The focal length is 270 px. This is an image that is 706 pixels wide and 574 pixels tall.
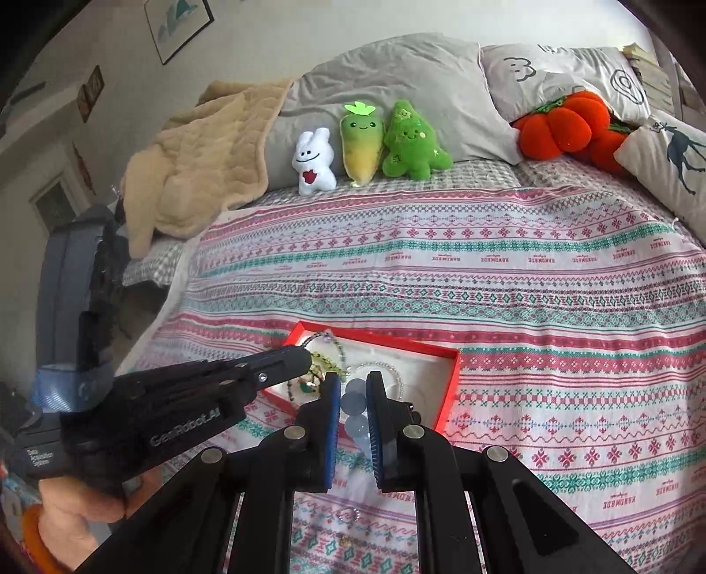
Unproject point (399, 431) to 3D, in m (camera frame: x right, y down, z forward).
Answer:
(0.014, 0.038, 0.079)

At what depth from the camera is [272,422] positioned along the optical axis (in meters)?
0.283

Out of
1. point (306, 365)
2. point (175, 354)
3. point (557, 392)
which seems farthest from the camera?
point (175, 354)

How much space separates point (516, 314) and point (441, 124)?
537 millimetres

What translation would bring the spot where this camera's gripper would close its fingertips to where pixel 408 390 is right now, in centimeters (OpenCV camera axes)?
(4.6, 3.3, 9.9)

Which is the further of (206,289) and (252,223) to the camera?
(252,223)

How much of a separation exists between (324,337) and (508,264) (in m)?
0.262

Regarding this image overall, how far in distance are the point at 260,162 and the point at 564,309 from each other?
0.831 meters

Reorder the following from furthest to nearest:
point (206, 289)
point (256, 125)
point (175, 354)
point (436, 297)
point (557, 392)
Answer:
point (256, 125) > point (206, 289) > point (175, 354) > point (436, 297) > point (557, 392)

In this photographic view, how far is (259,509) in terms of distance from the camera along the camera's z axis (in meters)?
0.047

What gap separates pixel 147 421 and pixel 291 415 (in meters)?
0.234

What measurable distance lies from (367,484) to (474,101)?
844 mm

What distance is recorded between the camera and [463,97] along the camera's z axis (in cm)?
51.1

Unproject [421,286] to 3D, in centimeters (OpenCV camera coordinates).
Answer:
(8.8, -3.2, 34.9)

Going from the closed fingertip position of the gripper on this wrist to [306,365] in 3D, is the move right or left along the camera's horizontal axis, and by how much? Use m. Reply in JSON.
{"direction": "left", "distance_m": 0.032}

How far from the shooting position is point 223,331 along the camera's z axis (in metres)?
0.396

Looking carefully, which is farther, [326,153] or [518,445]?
[326,153]

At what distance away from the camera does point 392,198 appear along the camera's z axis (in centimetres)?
46.7

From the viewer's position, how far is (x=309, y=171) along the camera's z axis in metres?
0.630

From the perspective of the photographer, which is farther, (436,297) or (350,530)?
(436,297)

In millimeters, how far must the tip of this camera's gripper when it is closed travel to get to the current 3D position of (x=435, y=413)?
108

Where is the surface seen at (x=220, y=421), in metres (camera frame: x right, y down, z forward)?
(-0.048, 0.039, 0.083)

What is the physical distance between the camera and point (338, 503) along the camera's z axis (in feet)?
0.662

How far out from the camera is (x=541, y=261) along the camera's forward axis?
1.005 feet

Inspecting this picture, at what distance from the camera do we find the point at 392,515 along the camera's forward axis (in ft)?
0.589

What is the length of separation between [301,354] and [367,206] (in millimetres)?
377

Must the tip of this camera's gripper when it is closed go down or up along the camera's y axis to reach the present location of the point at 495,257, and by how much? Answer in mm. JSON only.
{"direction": "up", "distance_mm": 111}
